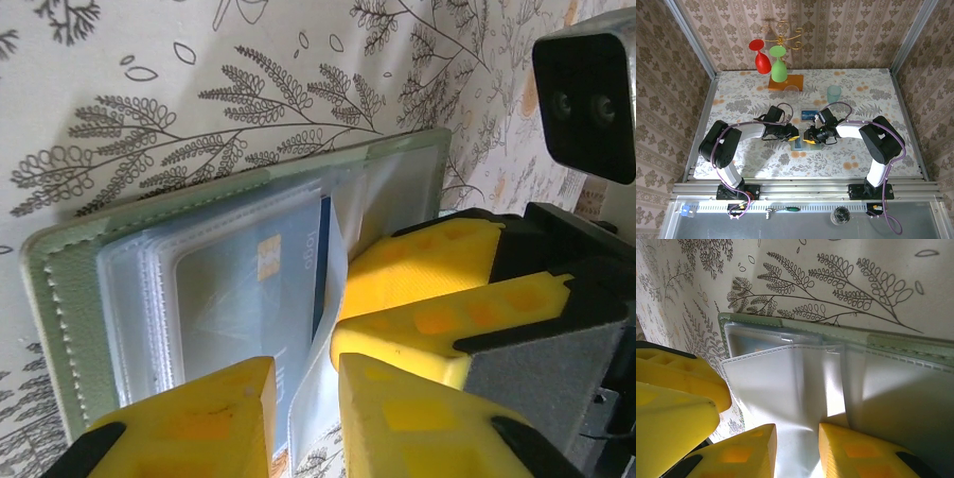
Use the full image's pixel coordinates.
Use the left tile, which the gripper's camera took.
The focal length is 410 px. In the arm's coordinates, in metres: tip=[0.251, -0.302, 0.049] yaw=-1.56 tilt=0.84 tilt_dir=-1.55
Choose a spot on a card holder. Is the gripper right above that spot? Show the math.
Card holder: at (58, 276)
Going straight down, the gripper lands at: (248, 336)
Error right in the image ≈ -0.035 m
Error up in the image ≈ 0.030 m
Image right, in the arm's axes = (cos(yaw), sin(yaw)) = (cos(-1.56), sin(-1.56)) = (0.011, -1.000)
Image up, in the arm's axes = (-sin(yaw), cos(yaw)) = (1.000, 0.011)
Move = error right × image right + error up × image up = -0.035 × (0.011, -1.000) + 0.030 × (1.000, 0.011) = (0.030, 0.035) m
New position = tip + move = (0.251, -0.302) + (0.030, 0.035) = (0.281, -0.267) m
Distance to move = √(0.030² + 0.035²) = 0.046 m
Lined up (within 0.02 m)? 0.046 ≥ 0.02, so no
